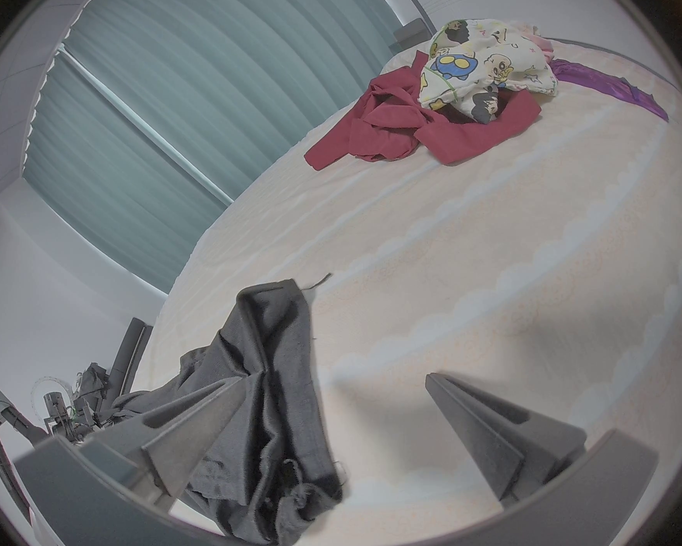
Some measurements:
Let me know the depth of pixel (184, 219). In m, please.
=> 1.466 m
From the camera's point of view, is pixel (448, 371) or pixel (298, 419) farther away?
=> pixel (298, 419)
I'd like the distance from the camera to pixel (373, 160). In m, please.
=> 0.272 m
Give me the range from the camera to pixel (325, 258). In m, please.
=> 0.206 m
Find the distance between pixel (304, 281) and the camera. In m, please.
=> 0.203 m
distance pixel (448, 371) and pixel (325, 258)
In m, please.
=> 0.151 m
